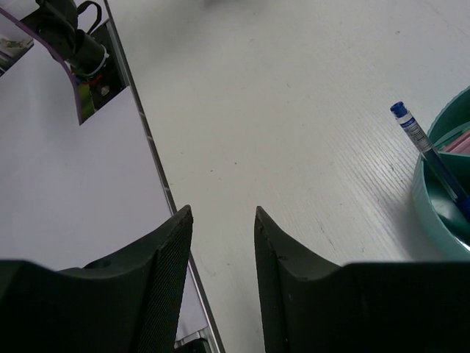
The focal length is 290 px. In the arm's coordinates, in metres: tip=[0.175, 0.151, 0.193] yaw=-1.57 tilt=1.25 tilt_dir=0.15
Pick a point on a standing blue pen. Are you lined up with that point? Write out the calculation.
Standing blue pen: at (424, 148)
Spot straight below the gripper: (299, 247)
Offset right in the picture ≈ 0.110 m
Offset up in the picture ≈ 0.050 m
Picture right, in the arm's axes = (cos(yaw), sin(yaw)) = (cos(-1.57), sin(-1.57)) = (0.001, -1.000)
Picture up, in the arm's axes = (-sin(yaw), cos(yaw)) = (1.000, 0.001)
Move = offset right * picture right + offset up * picture up = 0.110 * (0.001, -1.000) + 0.050 * (1.000, 0.001) = (0.050, -0.110) m
Goal = tip + move = (0.175, 0.151) + (0.050, -0.110) = (0.225, 0.041) m
Distance to move = sqrt(0.050^2 + (-0.110)^2) = 0.121 m
Lined up (within 0.02 m)? 0.121 >= 0.02, so no
